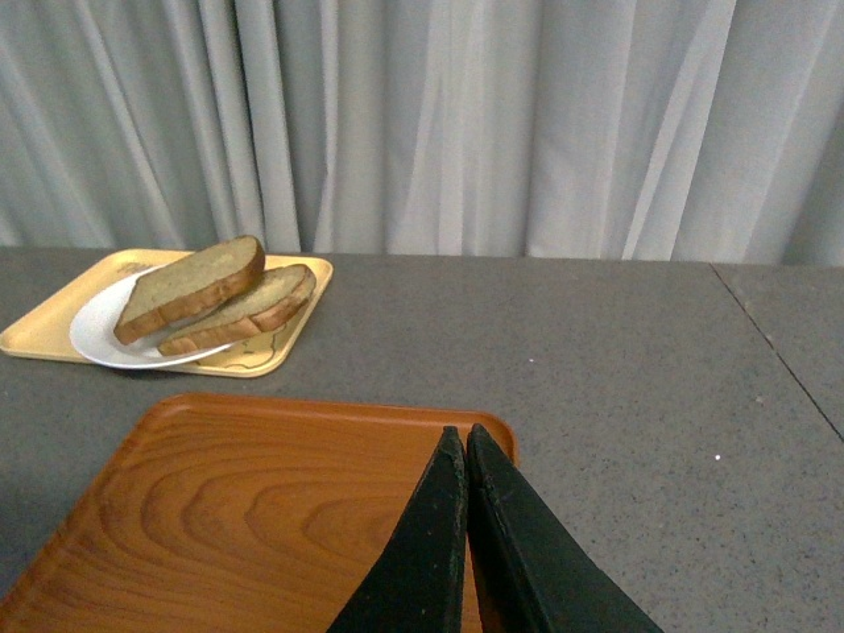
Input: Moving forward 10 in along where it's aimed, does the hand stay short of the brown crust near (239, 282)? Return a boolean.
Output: True
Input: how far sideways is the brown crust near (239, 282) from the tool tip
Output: Left 7.0 in
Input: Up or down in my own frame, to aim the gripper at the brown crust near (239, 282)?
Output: Down
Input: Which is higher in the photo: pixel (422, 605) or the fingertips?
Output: The fingertips
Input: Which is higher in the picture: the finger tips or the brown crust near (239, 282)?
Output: The brown crust near (239, 282)
